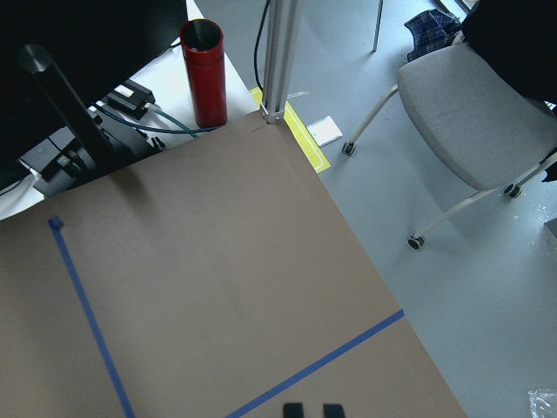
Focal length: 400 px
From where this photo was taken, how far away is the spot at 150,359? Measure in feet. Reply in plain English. The camera is 1.8 ft from the spot at 150,359.
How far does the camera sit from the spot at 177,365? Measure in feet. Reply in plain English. About 1.8 ft from the camera.
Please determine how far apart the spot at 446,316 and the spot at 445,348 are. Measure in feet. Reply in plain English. ~0.4 ft
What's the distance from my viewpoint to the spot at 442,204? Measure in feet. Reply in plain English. Maybe 5.4 ft.
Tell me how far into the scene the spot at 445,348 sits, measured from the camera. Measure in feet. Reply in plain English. Roughly 4.7 ft.
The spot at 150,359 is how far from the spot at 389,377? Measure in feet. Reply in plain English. Roughly 1.1 ft.
